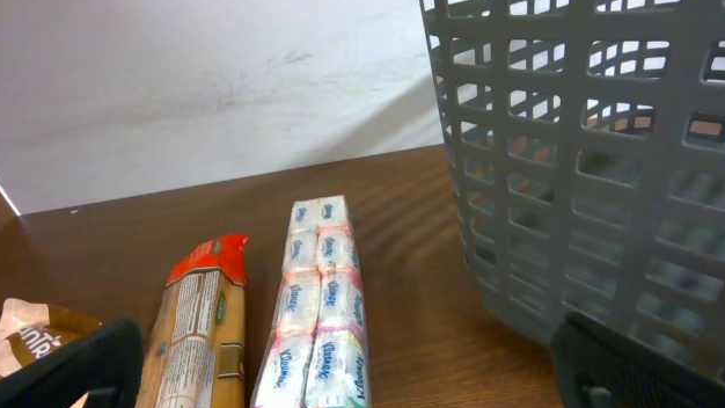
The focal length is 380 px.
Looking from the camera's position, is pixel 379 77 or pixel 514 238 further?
pixel 379 77

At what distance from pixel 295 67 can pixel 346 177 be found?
17.9 cm

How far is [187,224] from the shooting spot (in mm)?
519

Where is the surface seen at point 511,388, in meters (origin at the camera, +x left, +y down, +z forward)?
(-0.101, 0.125, 0.252)

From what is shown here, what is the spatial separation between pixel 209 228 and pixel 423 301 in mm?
312

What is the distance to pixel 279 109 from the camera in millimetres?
583

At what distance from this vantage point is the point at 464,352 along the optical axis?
0.281 metres

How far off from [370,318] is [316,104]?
0.371m

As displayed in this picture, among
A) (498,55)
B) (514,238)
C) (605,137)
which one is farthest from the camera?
(514,238)

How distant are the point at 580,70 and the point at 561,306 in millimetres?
139

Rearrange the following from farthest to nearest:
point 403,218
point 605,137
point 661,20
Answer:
1. point 403,218
2. point 605,137
3. point 661,20

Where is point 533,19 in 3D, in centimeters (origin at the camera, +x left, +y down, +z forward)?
(-6.8, -7.3, 14.7)

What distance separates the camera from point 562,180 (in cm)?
17.5

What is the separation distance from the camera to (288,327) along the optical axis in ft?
0.770

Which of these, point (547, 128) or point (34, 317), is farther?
point (34, 317)

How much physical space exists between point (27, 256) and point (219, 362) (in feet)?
1.389

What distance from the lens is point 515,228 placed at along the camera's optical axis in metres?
0.216

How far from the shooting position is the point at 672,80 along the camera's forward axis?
0.118 metres

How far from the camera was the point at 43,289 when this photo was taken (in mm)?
436

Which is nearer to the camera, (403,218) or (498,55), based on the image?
(498,55)

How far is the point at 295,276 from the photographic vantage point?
0.276 m

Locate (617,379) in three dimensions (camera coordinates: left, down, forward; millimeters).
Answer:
(-49, 33, 70)

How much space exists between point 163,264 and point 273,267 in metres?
0.144
